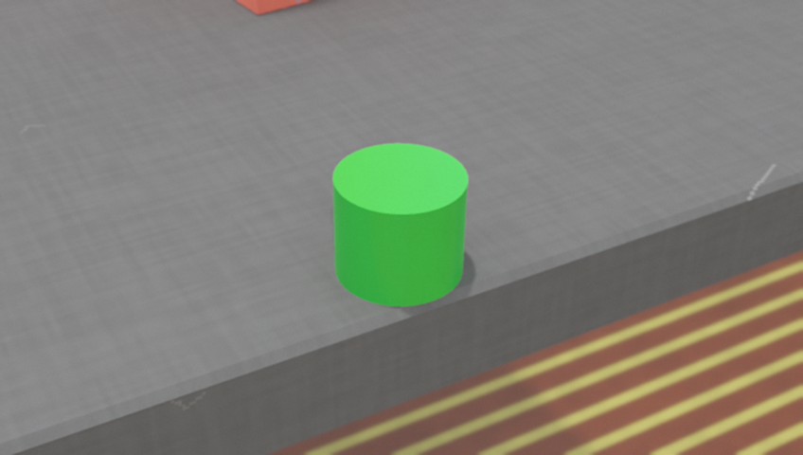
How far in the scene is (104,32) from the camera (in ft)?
1.247

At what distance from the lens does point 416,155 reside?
26.4 cm

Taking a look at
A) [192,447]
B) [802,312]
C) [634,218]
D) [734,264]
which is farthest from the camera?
[802,312]

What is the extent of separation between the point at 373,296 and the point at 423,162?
0.110ft

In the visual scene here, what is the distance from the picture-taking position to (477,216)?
0.948ft

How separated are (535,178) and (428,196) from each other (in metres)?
0.064

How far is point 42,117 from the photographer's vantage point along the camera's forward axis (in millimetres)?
330

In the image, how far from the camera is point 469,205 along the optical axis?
294mm

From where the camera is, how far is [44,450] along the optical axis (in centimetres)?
22.3

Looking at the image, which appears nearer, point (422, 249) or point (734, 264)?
point (422, 249)

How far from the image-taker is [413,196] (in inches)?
9.80

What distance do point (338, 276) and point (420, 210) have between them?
1.25 inches

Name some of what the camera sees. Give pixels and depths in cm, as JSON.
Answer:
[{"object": "cylinder", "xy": [400, 224], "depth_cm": 24.4}]

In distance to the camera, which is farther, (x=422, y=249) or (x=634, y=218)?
(x=634, y=218)

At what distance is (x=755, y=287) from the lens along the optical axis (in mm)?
1627

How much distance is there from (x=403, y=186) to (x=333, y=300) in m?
0.032

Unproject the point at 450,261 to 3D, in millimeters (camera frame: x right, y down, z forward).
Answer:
(11, 8, 257)

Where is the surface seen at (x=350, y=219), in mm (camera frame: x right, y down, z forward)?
(-11, -2, 249)
